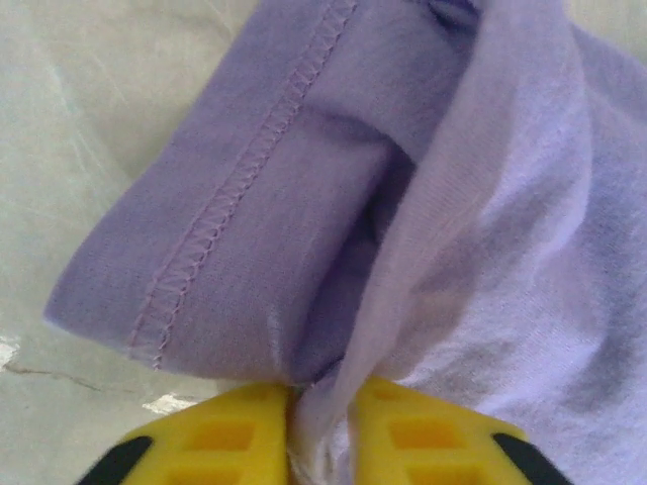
The 3D distance between the fabric at 303,201 and the spot at pixel 633,364 comes to 4.9 inches.
The 3D distance between the spot at pixel 164,27 and the spot at pixel 301,373 comes to 3.1 inches.
The 3D distance between the spot at pixel 387,30 and the spot at pixel 609,180 comes to 3.0 inches.
The 3D distance between the spot at pixel 37,460 and the spot at pixel 528,285 comes to 5.0 inches.
The distance between the camera and the spot at pixel 301,373 comes out to 3.3 inches.
The camera is separated from the fabric at 303,201 by 3.3 inches.
